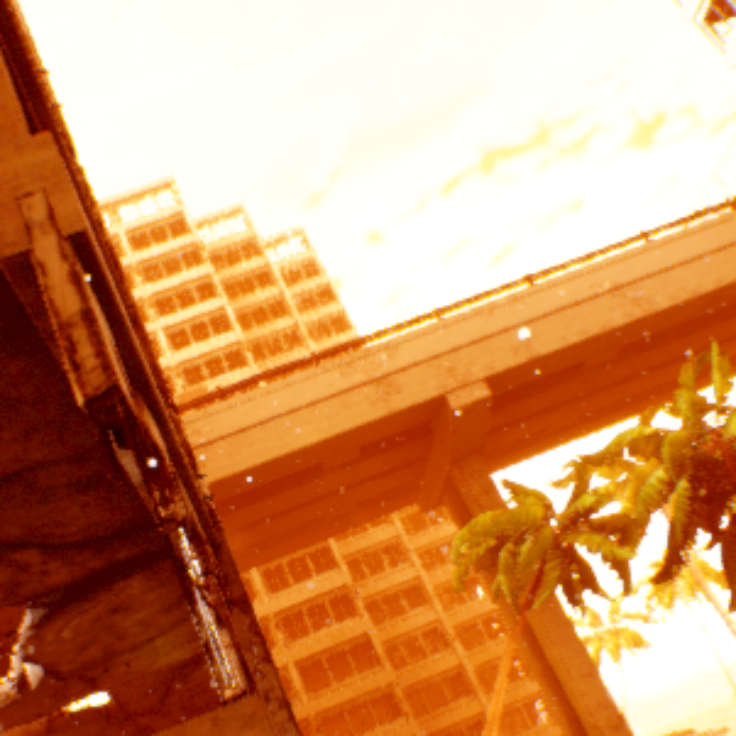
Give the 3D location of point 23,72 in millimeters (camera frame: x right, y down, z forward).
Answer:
(-2728, -2266, 6241)

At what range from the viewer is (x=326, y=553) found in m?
48.1

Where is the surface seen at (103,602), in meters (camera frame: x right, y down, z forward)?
(-2.99, 2.66, 8.25)

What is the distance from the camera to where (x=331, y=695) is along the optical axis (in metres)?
40.5

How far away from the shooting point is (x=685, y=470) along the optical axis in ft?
84.8

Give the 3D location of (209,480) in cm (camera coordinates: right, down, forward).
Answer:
(-604, 433, 2852)

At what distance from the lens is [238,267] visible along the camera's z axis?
6156 cm

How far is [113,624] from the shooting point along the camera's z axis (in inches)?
347

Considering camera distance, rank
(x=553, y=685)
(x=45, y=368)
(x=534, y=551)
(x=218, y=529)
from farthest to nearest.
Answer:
(x=553, y=685) → (x=534, y=551) → (x=218, y=529) → (x=45, y=368)

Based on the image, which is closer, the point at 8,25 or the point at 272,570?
the point at 8,25

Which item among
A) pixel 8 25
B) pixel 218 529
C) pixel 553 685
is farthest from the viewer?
pixel 553 685

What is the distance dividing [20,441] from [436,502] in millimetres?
32756

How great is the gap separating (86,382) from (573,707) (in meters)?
32.4

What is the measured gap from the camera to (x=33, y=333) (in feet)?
15.0

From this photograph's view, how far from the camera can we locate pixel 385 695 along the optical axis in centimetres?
4534

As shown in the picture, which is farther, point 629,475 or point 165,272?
point 165,272

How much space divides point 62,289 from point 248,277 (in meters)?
58.7

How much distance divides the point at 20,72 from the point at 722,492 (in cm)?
2437

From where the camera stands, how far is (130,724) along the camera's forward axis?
14.6 meters

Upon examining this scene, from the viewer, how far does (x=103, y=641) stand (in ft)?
30.5

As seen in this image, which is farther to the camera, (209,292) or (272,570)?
(209,292)

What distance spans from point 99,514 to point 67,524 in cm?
29

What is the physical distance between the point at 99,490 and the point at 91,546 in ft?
3.49
